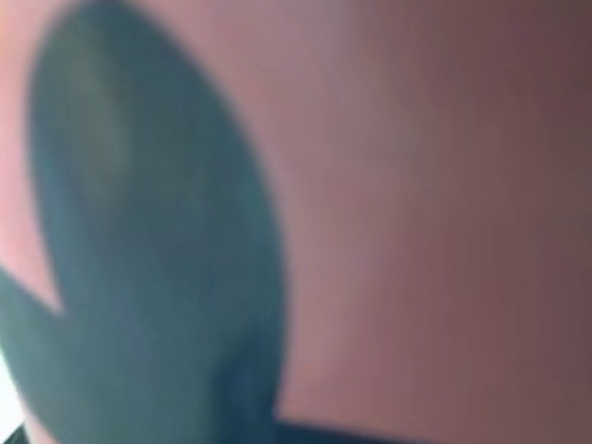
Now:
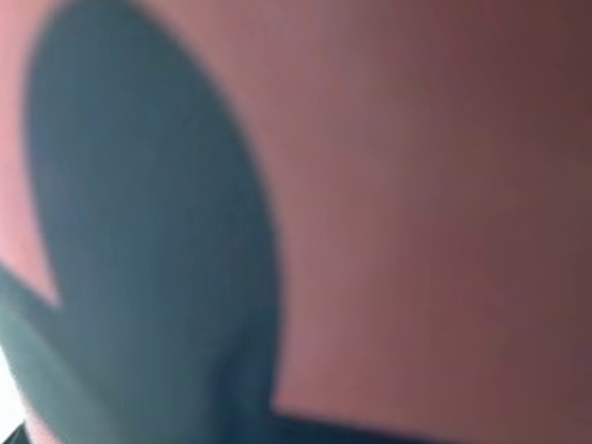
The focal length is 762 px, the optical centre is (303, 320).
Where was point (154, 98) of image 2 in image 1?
moved
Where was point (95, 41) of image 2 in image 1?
moved
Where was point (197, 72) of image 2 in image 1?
moved
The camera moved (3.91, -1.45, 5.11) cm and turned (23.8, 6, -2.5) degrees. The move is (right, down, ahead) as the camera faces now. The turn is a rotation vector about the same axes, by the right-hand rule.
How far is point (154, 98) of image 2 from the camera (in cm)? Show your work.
Match in image 1: it moved, so can't triangulate
Depth by eye ≈ 4.1 cm
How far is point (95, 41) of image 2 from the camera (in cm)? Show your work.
Match in image 1: it moved, so can't triangulate
Depth by eye ≈ 4.0 cm
